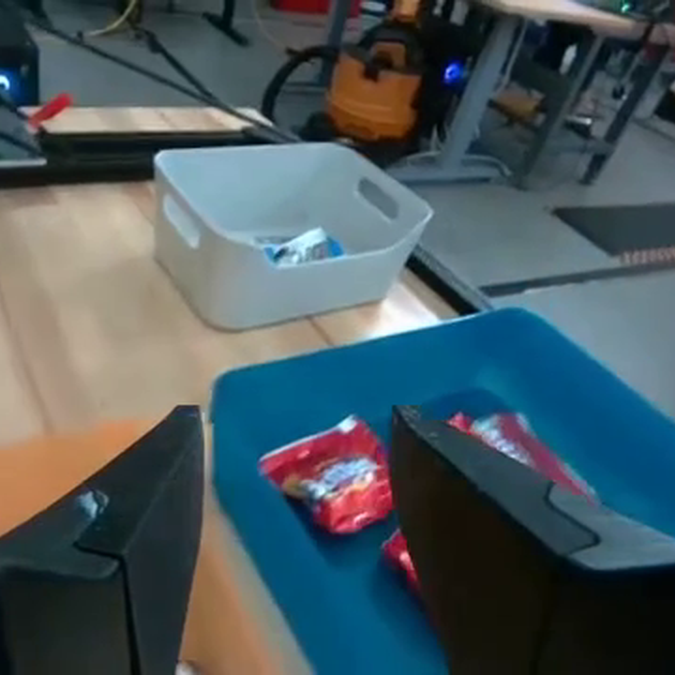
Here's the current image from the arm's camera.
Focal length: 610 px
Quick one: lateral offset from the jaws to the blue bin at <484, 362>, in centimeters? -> Right by 15 cm.
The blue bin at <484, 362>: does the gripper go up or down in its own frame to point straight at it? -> Down.
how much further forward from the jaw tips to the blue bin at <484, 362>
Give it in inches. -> 12 in.
